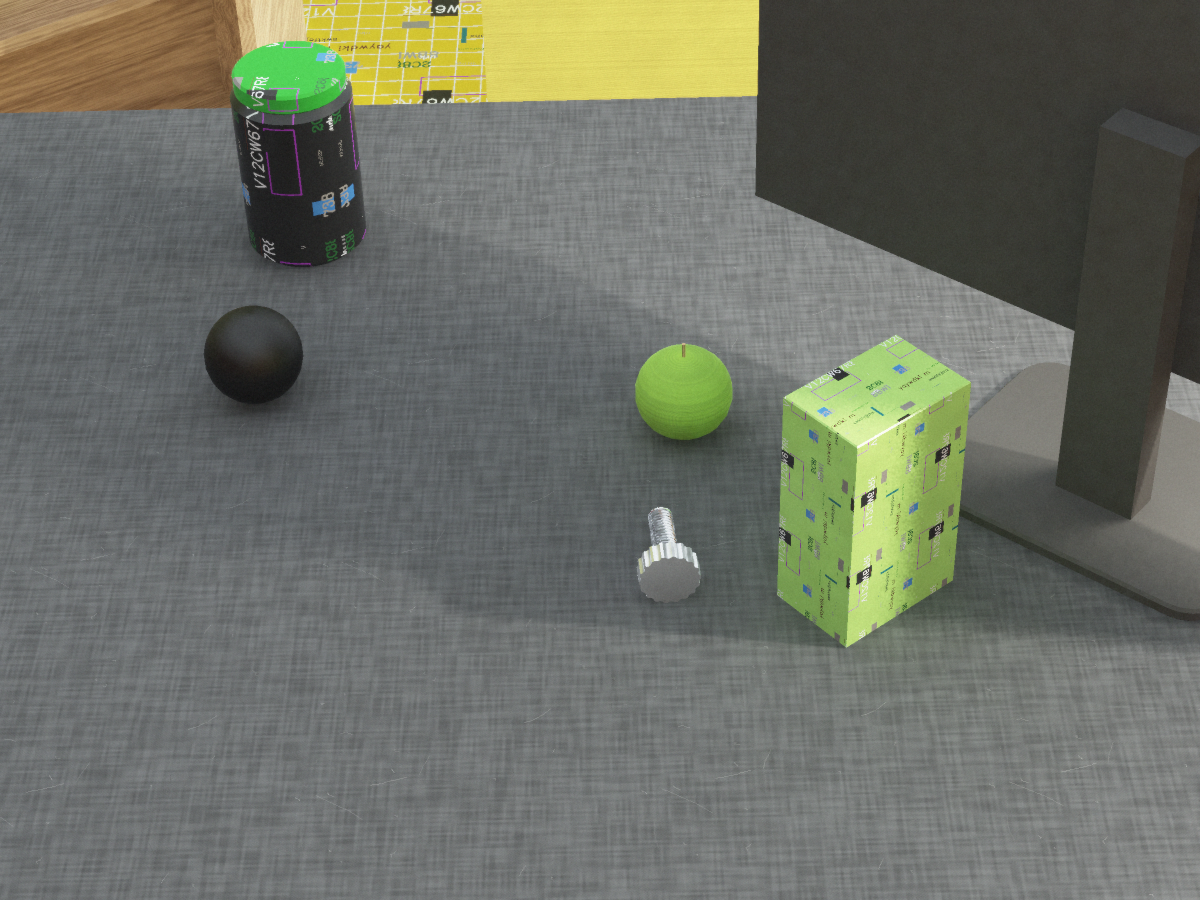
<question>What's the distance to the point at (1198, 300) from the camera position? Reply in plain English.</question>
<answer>1.5 m.</answer>
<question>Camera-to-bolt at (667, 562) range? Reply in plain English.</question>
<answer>Approximately 1.5 m.</answer>
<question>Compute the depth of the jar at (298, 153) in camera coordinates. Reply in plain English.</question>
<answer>1.7 m from the camera.</answer>
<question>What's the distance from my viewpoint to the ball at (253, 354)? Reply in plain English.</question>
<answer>The depth is 1.6 m.</answer>
